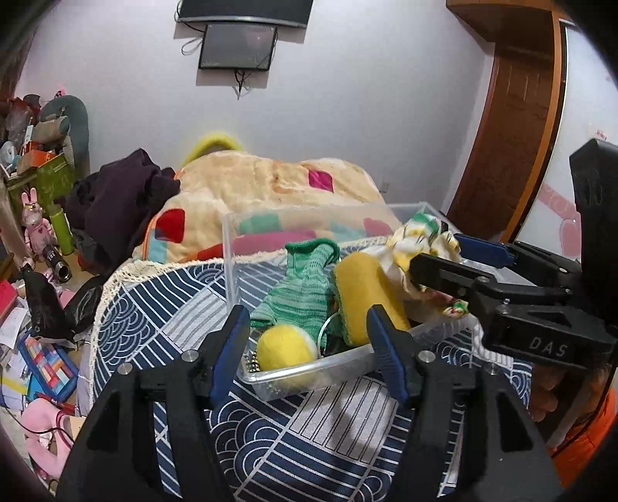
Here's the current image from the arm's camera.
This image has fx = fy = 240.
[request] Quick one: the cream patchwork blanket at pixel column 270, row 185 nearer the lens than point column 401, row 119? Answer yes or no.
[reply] Yes.
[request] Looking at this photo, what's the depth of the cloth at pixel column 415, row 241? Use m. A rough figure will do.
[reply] 0.15
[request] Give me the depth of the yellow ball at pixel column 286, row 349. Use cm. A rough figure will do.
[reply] 15
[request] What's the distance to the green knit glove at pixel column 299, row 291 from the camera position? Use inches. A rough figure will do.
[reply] 8
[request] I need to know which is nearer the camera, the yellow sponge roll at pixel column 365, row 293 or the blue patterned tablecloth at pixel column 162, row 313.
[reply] yellow sponge roll
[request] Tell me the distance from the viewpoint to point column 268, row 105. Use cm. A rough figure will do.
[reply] 121
